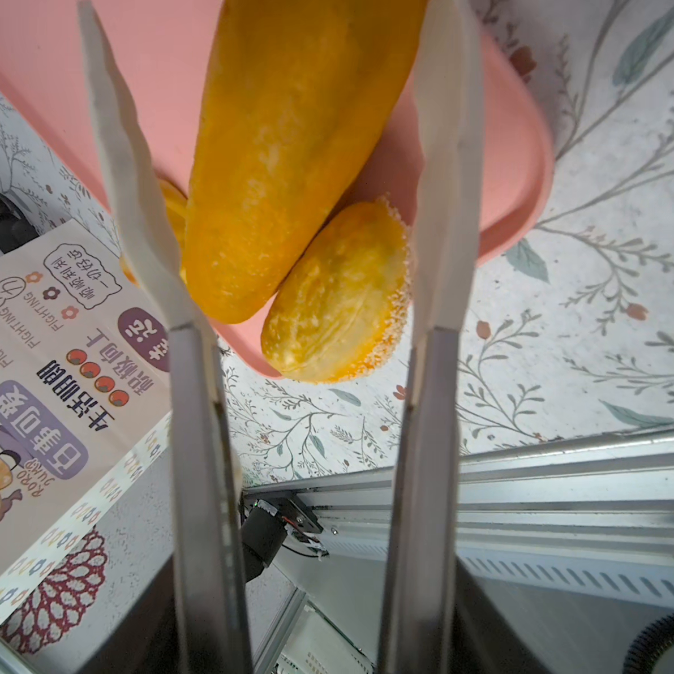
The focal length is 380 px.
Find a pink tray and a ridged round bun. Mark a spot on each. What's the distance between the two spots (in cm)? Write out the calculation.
Pink tray: at (18, 37), depth ≈ 26.3 cm
Ridged round bun: at (335, 322), depth ≈ 16.2 cm
Offset in the image plane ≈ 28.5 cm
Depth offset = 26.3 − 16.2 = 10.1 cm
Distance = √(offset in the image plane² + depth offset²) = √(28.5² + 10.1²) = 30.2 cm
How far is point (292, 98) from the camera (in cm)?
11.8
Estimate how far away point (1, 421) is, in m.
0.296
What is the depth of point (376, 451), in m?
0.325
